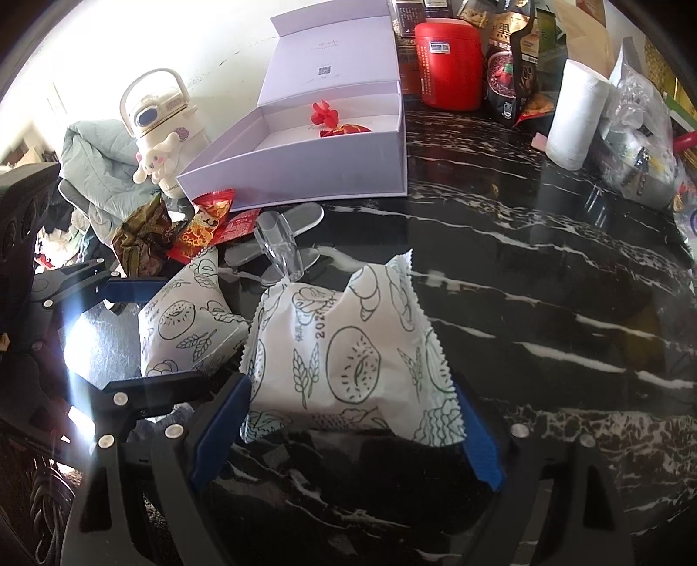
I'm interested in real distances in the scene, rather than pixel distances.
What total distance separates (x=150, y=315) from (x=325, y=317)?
0.383 ft

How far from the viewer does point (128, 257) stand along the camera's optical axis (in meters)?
0.180

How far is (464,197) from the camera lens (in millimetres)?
196

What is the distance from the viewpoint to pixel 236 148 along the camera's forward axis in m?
0.301

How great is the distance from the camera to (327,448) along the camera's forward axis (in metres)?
0.117

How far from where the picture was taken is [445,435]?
0.274ft

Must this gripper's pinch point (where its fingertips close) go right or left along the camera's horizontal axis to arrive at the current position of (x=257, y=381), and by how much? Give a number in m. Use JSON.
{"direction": "left", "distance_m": 0.038}

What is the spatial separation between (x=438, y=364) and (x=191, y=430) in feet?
0.299

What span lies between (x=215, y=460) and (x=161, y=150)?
12.93 inches

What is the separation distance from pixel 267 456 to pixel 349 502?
4.8cm

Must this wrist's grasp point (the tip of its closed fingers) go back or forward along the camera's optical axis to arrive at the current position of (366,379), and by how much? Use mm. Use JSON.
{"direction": "back", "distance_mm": 37}

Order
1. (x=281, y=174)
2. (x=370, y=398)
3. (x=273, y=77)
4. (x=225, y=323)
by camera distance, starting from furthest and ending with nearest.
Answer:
(x=273, y=77) > (x=281, y=174) > (x=225, y=323) > (x=370, y=398)

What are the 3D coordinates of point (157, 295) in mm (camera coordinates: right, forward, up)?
(-120, 140, 4)

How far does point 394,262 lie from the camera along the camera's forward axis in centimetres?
11.9

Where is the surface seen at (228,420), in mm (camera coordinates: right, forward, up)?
(-43, 84, -43)

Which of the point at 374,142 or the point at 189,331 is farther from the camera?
the point at 374,142

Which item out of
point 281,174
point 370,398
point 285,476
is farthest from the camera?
point 281,174

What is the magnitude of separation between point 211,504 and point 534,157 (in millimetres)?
423

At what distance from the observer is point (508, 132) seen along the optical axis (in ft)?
0.851

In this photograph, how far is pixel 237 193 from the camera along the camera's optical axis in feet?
0.751

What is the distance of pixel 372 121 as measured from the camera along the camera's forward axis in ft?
1.031

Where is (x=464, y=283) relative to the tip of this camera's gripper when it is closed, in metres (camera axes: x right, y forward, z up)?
(0.071, 0.023, 0.048)

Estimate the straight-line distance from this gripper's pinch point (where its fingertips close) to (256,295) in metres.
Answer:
0.091

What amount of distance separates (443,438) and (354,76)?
43.0 centimetres

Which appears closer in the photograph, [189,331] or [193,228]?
[189,331]

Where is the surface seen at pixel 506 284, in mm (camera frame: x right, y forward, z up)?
(100, 145, 11)
